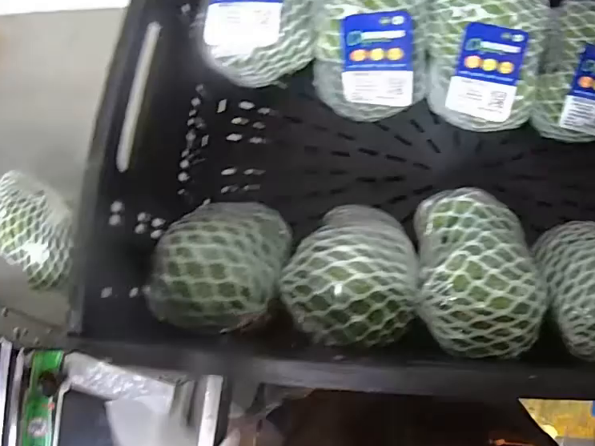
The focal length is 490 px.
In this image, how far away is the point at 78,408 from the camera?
514 millimetres

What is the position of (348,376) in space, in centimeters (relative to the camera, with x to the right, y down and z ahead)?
(2.9, 9.2, 28.2)

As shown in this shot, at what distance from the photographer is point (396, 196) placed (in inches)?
20.47

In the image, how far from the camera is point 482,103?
1.416ft

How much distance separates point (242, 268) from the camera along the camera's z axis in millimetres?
363

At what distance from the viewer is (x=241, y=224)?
1.302 ft

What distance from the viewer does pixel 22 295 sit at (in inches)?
25.10

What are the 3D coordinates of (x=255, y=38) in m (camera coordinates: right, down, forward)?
(-0.041, -0.161, 0.408)

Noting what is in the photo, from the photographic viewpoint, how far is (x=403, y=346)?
38.8 cm

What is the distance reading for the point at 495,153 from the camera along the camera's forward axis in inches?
20.49

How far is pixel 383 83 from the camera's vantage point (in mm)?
435
